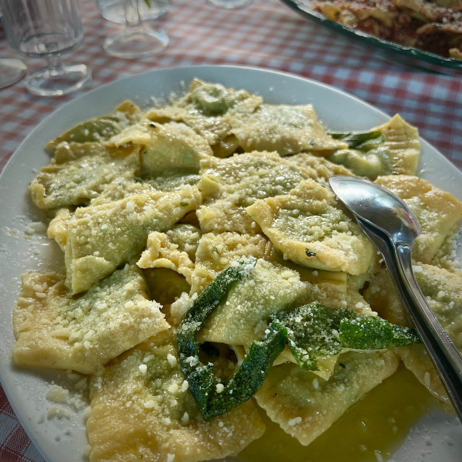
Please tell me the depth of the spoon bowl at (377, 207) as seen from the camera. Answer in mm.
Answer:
485mm
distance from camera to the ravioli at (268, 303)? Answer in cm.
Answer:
42.2cm
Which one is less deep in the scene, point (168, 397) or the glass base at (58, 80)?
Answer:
point (168, 397)
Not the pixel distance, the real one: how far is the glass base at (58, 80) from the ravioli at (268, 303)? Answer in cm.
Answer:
38.8cm
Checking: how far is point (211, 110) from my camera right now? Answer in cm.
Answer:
57.8cm
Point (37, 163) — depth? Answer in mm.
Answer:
544mm
